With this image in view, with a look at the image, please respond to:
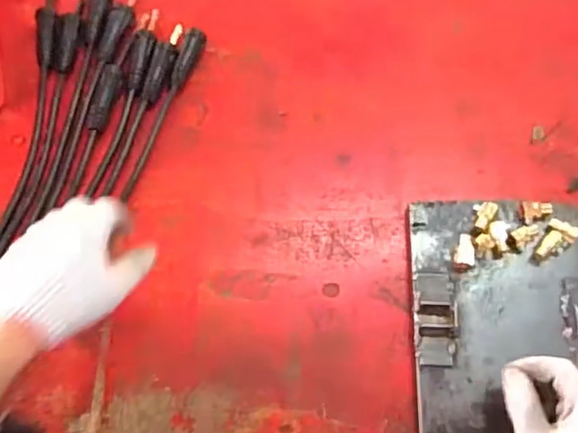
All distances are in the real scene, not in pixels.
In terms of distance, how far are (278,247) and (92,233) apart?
0.678ft

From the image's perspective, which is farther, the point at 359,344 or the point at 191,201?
the point at 191,201

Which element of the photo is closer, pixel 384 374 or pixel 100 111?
pixel 384 374

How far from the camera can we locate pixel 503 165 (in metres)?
0.674

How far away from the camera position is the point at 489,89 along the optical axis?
28.41 inches

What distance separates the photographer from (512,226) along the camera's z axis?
0.606 m

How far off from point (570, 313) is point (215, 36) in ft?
1.665

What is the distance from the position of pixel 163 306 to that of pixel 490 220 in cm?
35.5

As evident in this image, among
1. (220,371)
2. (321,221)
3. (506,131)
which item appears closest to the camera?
(220,371)

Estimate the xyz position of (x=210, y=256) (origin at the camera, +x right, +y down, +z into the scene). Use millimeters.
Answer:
(-83, 42, 609)

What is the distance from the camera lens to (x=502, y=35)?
2.462 feet

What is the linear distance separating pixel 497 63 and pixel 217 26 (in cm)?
35.6

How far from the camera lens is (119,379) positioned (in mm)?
553

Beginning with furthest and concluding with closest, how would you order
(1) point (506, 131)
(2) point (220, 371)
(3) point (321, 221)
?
(1) point (506, 131) > (3) point (321, 221) > (2) point (220, 371)

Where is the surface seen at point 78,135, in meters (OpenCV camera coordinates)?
(-0.237, -0.091, 0.654)

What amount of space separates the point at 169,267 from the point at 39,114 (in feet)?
0.788

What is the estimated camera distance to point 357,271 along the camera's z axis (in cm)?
60.9

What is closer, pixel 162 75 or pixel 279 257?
pixel 279 257

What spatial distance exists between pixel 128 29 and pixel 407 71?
0.345m

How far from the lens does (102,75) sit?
67.9 centimetres

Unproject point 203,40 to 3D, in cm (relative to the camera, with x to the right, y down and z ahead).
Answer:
(-10.3, -21.1, 70.1)

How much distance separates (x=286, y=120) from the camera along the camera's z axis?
2.216ft

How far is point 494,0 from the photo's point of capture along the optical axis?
770 mm
